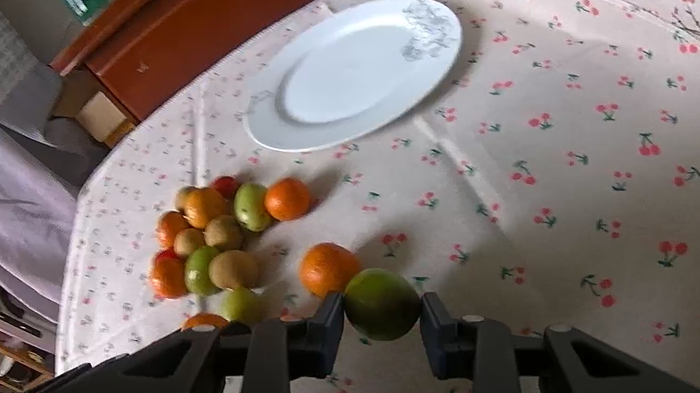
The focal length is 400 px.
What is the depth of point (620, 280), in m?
0.15
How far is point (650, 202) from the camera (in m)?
0.17
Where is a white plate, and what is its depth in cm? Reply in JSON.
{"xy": [353, 72], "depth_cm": 33.2}
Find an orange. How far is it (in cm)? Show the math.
Pixel: (326, 269)
Endpoints: (308, 291), (344, 248)
Apparent span = sqrt((344 - 308)**2 + (291 - 248)**2) = 56 px
Real span ~ 2.8 cm
Depth = focal length * real span / apparent span = 400 * 2.8 / 56 = 20.0 cm
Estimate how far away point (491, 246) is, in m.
0.20
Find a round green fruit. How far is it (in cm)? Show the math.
Pixel: (380, 302)
Endpoints: (353, 277), (407, 331)
Apparent span = sqrt((407 - 353)**2 + (331 - 277)**2) = 76 px
Real span ~ 2.7 cm
Depth = focal length * real span / apparent span = 400 * 2.7 / 76 = 14.2 cm
